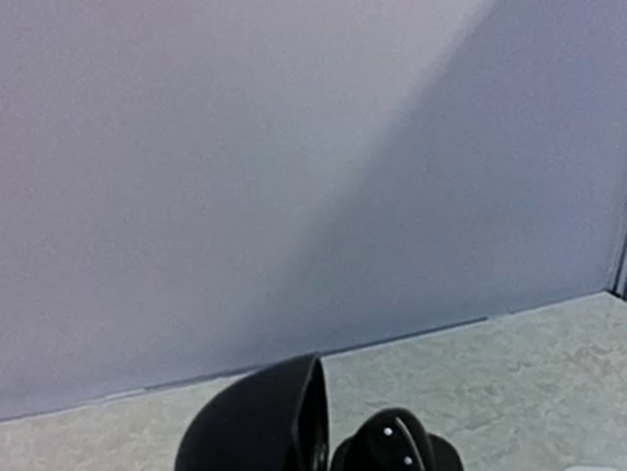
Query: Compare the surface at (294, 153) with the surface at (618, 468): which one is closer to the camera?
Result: That's the surface at (618, 468).
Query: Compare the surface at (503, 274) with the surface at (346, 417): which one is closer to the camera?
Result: That's the surface at (346, 417).
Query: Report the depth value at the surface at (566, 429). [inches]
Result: 23.6 inches from the camera.
